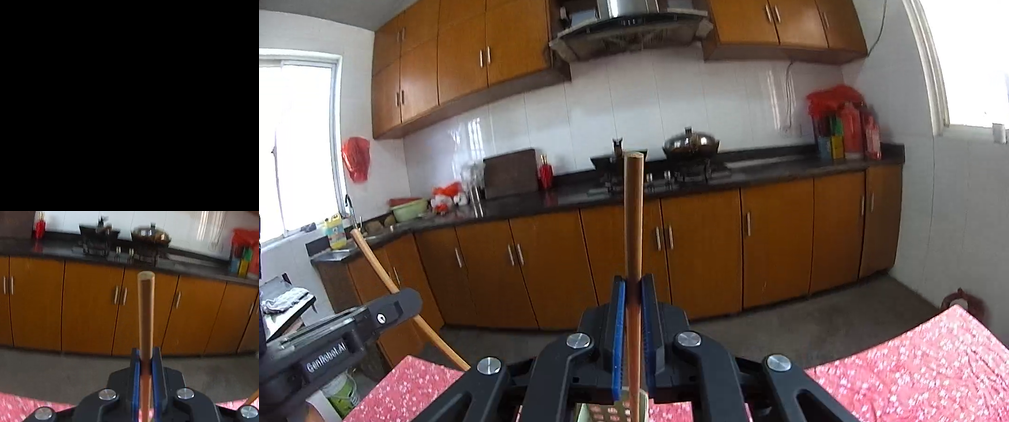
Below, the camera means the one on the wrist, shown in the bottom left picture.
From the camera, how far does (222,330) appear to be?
1.646m

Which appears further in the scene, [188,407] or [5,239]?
[5,239]

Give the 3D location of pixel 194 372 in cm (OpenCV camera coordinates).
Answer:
(52.2, 45.9, 158.5)

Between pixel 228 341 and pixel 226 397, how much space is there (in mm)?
567

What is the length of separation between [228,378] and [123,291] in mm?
1116

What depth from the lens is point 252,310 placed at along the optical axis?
161.3 cm

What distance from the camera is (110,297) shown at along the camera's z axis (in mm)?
1357

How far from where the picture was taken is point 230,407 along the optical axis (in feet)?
1.486

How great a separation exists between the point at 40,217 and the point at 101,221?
62.1 centimetres

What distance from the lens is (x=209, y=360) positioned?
69.45 inches

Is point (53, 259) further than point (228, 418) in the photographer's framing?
Yes

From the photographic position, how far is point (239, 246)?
1803 millimetres

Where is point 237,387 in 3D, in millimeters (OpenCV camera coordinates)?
(861, 592, 1442)

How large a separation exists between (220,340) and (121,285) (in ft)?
3.312

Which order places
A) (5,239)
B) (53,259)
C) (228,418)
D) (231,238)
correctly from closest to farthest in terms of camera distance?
1. (228,418)
2. (53,259)
3. (5,239)
4. (231,238)

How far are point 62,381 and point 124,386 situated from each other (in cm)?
133.6

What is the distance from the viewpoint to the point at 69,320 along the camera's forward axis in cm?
138.2

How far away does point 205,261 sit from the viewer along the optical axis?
1.932 meters

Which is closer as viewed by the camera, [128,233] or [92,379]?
[92,379]

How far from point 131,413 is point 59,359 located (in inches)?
60.05

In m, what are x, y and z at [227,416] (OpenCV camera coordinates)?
(0.038, 0.041, 0.070)

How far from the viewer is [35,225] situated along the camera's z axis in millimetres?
1547

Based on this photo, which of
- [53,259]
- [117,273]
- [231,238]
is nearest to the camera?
[53,259]
